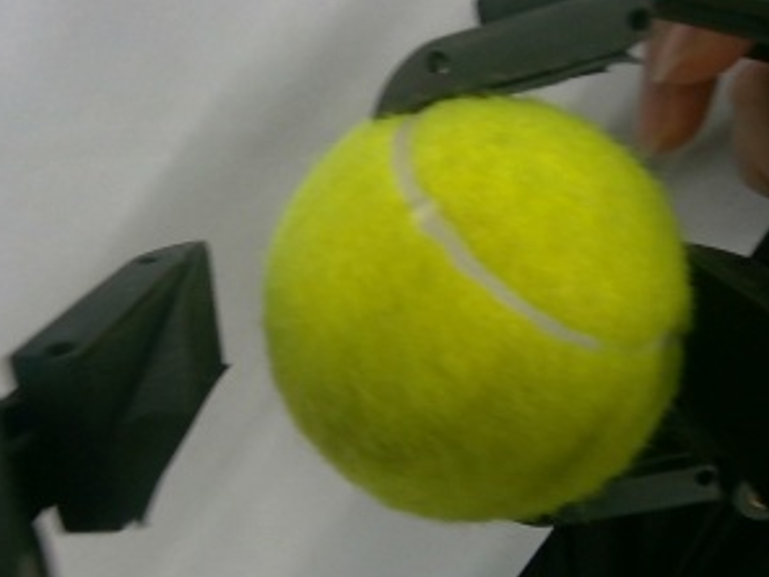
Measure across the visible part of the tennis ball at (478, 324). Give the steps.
True size: about 6.6 cm
Opposite edges: (478, 100), (478, 518)
Size in the image = 518 - 100 = 418 px
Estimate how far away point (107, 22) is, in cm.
15.0
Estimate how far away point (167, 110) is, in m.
0.157
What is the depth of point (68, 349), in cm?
7.2
